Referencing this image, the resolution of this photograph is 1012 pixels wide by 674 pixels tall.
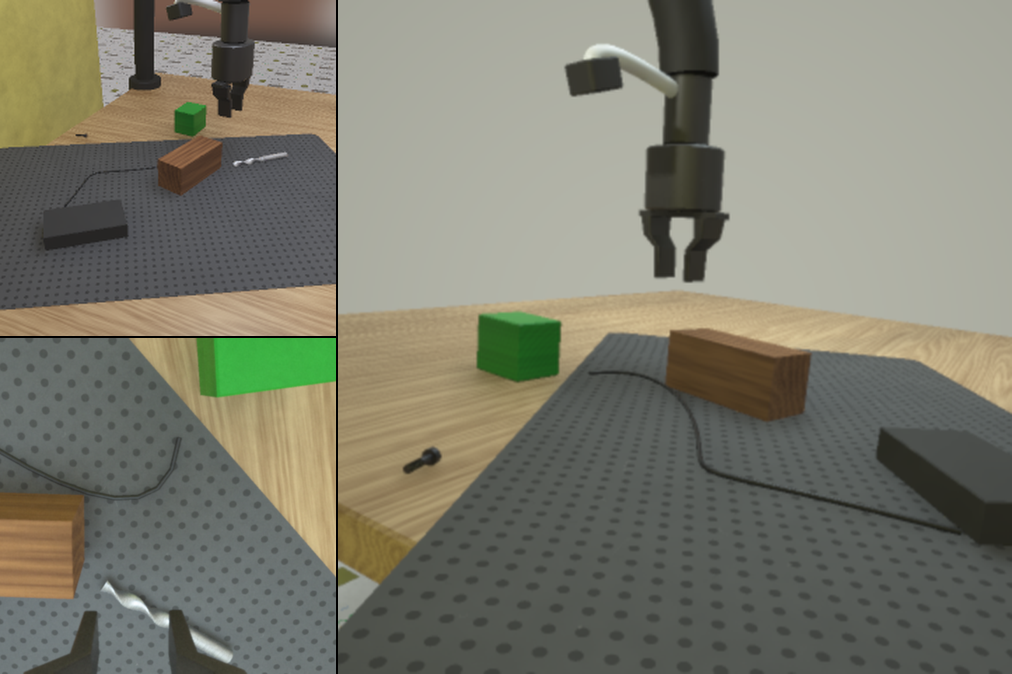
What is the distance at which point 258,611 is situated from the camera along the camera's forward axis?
27.7cm

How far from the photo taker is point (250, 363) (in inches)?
6.91

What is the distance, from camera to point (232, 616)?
0.906 ft

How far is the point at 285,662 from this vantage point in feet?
0.960

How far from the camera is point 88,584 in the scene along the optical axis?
258 millimetres

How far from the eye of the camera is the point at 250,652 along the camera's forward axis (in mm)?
287

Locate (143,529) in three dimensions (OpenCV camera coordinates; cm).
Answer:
(-1.7, 1.6, 24.9)

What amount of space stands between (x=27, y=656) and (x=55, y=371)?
20.8 centimetres

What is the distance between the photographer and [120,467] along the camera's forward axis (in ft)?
0.769

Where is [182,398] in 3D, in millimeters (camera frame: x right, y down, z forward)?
(8, -65, 226)

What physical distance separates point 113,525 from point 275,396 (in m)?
0.129

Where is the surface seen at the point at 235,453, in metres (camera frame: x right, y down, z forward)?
(0.042, -0.033, 0.240)

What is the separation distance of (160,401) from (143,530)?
0.278ft

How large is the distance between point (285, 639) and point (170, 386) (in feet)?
0.659

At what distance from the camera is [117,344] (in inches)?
8.35

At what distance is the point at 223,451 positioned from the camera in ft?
0.779
